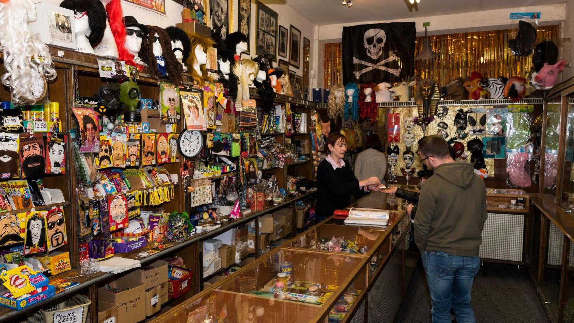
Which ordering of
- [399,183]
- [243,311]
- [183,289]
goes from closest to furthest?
[243,311]
[183,289]
[399,183]

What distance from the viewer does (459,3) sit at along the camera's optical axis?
658 cm

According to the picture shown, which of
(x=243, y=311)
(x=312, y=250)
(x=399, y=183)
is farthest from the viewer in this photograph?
(x=399, y=183)

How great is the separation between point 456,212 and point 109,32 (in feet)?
8.65

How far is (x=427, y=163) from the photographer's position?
339 cm

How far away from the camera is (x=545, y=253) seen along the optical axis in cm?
465

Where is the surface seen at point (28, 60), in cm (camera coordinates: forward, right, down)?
(226, -133, -52)

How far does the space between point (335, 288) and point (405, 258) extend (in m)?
2.48

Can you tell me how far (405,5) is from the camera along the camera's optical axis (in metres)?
6.70

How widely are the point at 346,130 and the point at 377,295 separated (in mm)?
4099

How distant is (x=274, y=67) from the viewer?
241 inches

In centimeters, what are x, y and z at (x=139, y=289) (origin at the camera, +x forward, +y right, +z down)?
(300, -101, 87)

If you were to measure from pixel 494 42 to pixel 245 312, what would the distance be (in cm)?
679

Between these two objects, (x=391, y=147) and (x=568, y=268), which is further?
(x=391, y=147)

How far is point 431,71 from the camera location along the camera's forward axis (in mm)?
7732

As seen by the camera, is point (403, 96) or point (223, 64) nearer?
point (223, 64)

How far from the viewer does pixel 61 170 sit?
262 cm

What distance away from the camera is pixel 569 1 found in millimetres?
6259

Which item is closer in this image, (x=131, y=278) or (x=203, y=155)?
(x=131, y=278)

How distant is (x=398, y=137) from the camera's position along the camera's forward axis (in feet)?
23.0

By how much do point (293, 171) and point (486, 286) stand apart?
2.93 metres

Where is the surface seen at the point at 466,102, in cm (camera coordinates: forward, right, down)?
(661, 258, -85)

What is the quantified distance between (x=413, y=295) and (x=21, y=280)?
13.3ft
